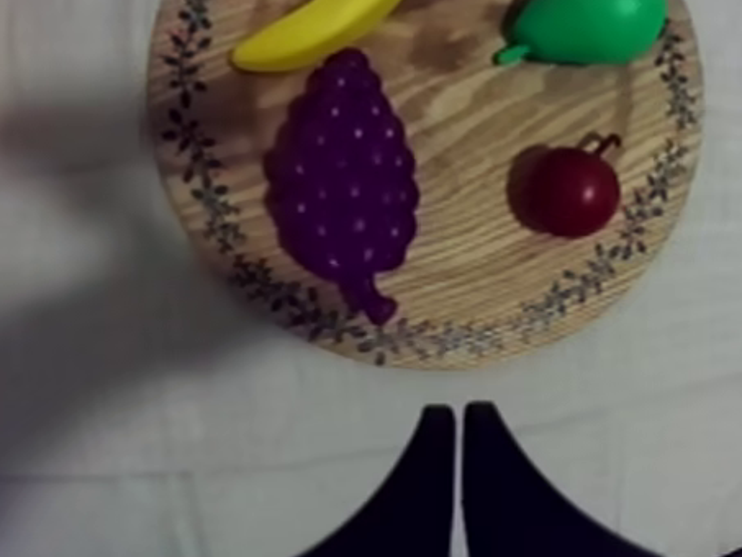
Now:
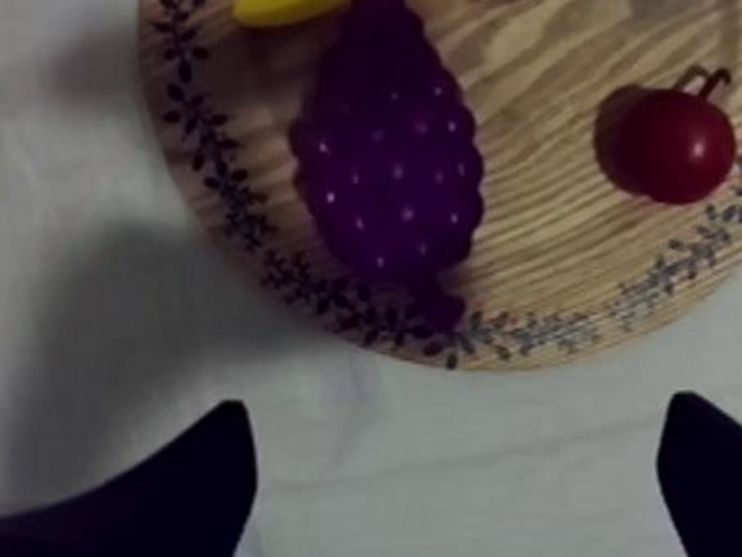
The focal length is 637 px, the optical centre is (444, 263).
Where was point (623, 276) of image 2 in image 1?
[524, 296]
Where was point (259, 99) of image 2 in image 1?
[242, 130]
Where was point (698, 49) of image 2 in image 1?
[596, 119]
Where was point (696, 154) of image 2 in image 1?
[587, 198]
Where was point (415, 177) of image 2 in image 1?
[367, 197]
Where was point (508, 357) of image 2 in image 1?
[427, 358]
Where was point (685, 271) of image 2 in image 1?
[576, 296]
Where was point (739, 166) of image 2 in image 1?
[624, 213]
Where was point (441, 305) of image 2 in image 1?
[377, 303]
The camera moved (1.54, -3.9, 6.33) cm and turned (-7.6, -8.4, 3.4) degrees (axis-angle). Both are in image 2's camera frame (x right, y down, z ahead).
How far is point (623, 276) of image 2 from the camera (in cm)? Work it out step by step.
In image 1: (524, 296)
Lens distortion: small
Corrected for the turn = (524, 296) rotated by (7.6, 8.4, -3.4) degrees = (621, 203)
Disparity in y = 203 - 276 = -73 px
Pixels from centre = 203 - 263 = -60 px
Depth = (focal length · move down - pixels from centre · move ahead) / disparity = (637 · (-3.9) - (-60) · 6.33) / (-73) = (-2484.3 - (-379.8)) / (-73) = -2104.5 / (-73) = 28.8 cm
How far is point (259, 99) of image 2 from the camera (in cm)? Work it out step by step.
In image 1: (242, 130)
Lens distortion: too large to triangulate
Estimated depth ≈ 26.6 cm
